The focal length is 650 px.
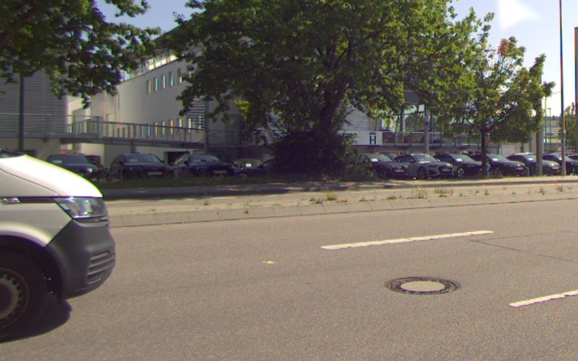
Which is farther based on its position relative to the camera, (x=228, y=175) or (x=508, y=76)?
(x=508, y=76)

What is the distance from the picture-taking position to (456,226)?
33.1 feet

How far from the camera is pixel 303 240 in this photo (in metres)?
8.81

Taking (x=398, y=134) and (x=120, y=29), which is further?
(x=398, y=134)

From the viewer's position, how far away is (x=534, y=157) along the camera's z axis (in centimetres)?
3527

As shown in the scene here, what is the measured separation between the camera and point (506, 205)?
1255 cm

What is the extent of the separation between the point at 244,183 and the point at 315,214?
11.6m

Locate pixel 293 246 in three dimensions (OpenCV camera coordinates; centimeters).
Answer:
(9, 81, 856)

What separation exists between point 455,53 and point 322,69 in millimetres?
7516

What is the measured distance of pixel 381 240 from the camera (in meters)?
8.72

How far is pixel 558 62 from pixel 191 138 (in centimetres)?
2650

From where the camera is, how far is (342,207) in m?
12.3

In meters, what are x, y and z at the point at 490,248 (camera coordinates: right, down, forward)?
(2.61, 0.87, 8.23)

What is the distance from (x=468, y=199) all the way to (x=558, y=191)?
3.21 metres

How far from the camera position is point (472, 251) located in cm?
795

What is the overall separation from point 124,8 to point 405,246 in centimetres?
1617

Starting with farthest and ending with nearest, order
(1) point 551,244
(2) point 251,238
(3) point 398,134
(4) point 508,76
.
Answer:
(3) point 398,134, (4) point 508,76, (2) point 251,238, (1) point 551,244

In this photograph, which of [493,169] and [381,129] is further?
[381,129]

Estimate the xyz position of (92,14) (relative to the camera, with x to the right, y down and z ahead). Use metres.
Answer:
(-5.63, -4.76, 20.53)

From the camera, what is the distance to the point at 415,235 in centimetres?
914

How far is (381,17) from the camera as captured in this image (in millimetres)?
24137

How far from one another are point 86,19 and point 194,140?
24.4 m

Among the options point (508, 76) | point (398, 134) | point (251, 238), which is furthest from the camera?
point (398, 134)
